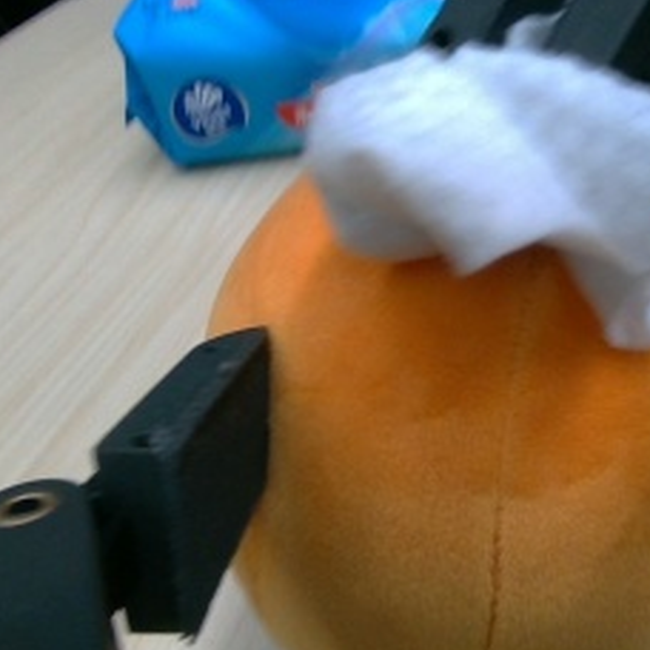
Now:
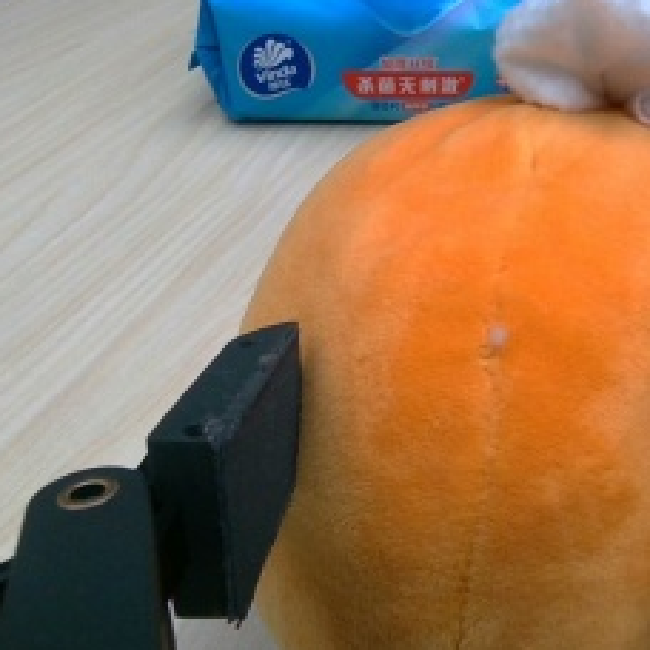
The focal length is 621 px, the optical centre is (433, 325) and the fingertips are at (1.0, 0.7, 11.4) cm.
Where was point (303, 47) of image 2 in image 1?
[231, 86]
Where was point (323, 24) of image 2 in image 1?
[248, 62]
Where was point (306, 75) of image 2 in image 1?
[240, 113]
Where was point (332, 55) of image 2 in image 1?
[262, 89]
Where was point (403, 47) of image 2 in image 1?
[332, 70]
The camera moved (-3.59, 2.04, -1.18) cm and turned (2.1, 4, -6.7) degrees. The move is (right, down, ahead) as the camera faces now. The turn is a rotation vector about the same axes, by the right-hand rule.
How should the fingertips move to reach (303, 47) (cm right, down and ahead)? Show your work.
Match in image 1: (231, 86)
Lens distortion: small
With the camera's turn undone = (231, 86) rotated by (-2.1, -4, 6.7) degrees = (214, 82)
Parallax in x = 214 − 303 = -89 px
Pixels from centre = 214 − 433 = -219 px
Depth = (focal length × move right − pixels from centre × move ahead) ÷ parallax = (621 × (-3.59) − (-219) × (-1.18)) ÷ (-89) = (-2229.39 − 258.42) ÷ (-89) = -2487.81 ÷ (-89) = 28.0 cm
Right of the camera ≈ -5.9 cm
Down from the camera ≈ -12.7 cm
From the fingertips = (right, down, depth) − fingertips = (-5.9, -12.7, 28.0) − (1.0, 0.7, 11.4) = (-6.9, -13.4, 16.6) cm
Between the fingers? no
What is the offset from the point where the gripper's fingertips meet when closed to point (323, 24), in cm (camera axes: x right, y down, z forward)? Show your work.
Match in image 1: (248, 62)
Lens distortion: small
With the camera's turn undone = (248, 62) rotated by (-2.1, -4, 6.7) degrees = (234, 61)
Parallax in x = 234 − 323 = -89 px
Pixels from centre = 234 − 433 = -199 px
Depth = (focal length × move right − pixels from centre × move ahead) ÷ parallax = (621 × (-3.59) − (-199) × (-1.18)) ÷ (-89) = (-2229.39 − 234.82) ÷ (-89) = -2464.21 ÷ (-89) = 27.7 cm
Right of the camera = (x − centre x) × depth ÷ focal length = (323 − 433) × 27.7 ÷ 621 = -4.9 cm
Down from the camera = (y − centre y) × depth ÷ focal length = (24 − 325) × 27.7 ÷ 621 = -13.4 cm
From the fingertips = (right, down, depth) − fingertips = (-4.9, -13.4, 27.7) − (1.0, 0.7, 11.4) = (-5.9, -14.1, 16.3) cm
Between the fingers? no
